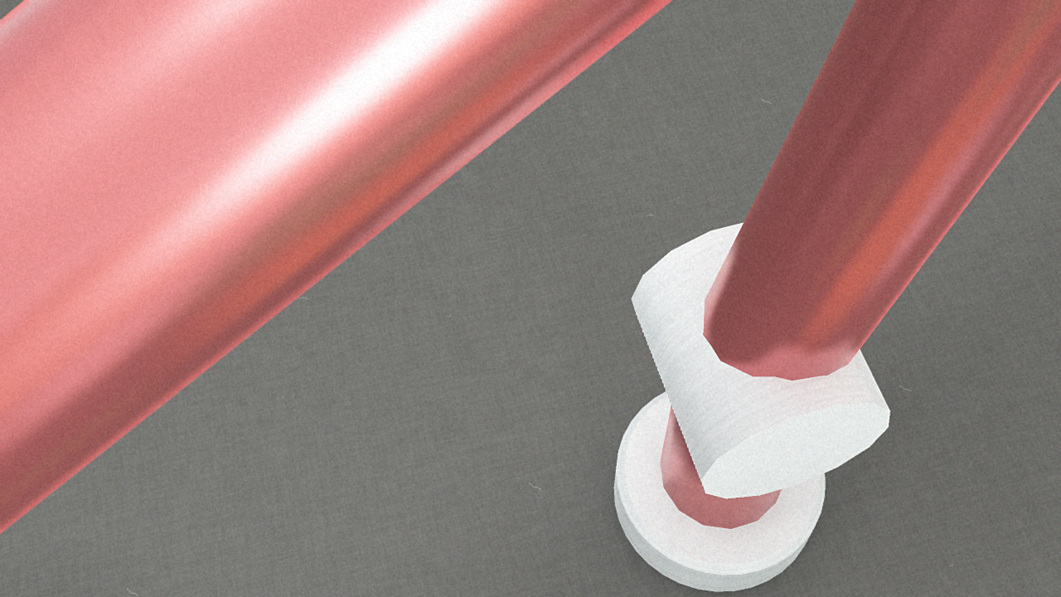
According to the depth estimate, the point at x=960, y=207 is 37.7 cm from the camera.
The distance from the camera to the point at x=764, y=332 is 43.7 cm.
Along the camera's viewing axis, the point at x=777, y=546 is 58.3 cm out.
